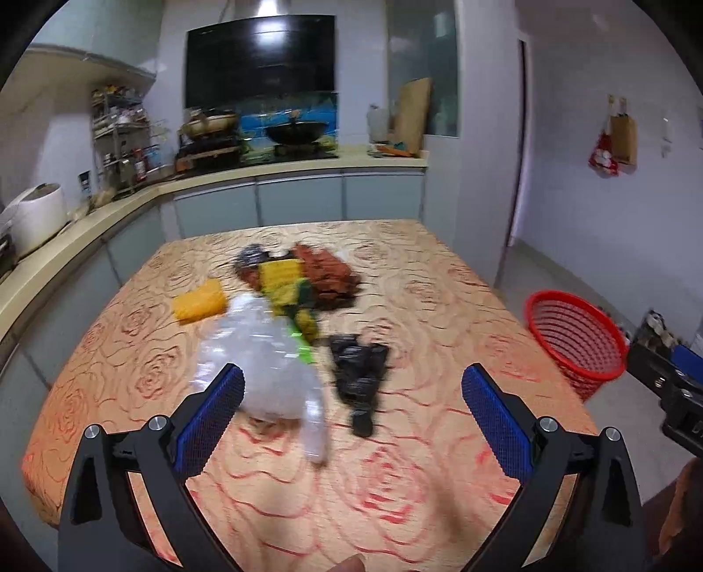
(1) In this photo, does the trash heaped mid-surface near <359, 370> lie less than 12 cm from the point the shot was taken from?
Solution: nope
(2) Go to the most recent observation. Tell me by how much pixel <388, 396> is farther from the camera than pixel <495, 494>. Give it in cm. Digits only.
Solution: 9.1
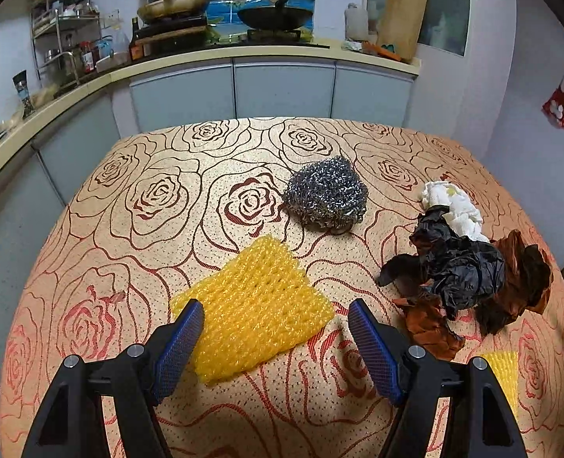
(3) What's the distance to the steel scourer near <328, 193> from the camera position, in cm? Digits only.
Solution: 16.5
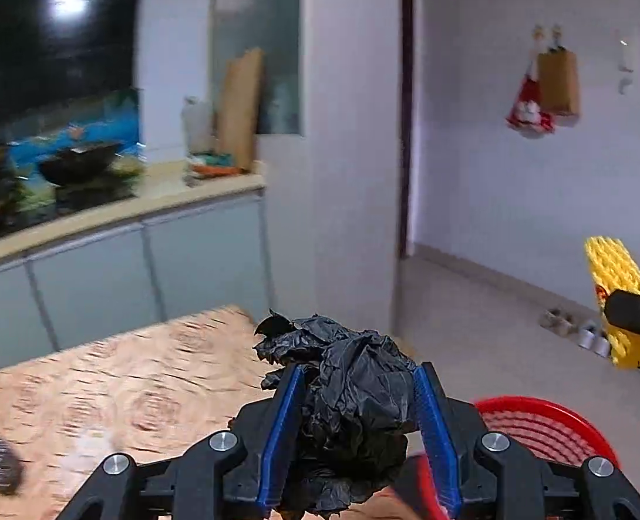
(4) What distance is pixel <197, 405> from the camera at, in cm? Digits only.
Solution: 34.8
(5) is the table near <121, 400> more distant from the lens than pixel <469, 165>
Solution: nope
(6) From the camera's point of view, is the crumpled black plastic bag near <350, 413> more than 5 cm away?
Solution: yep
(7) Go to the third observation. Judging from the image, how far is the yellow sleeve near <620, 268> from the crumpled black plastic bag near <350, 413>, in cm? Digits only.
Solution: 15.8
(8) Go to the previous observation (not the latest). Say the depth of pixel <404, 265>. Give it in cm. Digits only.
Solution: 14.1
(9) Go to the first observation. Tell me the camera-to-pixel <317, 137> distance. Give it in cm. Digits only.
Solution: 116.5
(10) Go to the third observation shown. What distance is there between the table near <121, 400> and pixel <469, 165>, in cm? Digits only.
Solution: 211.9
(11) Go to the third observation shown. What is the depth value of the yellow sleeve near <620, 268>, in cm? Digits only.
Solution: 14.1
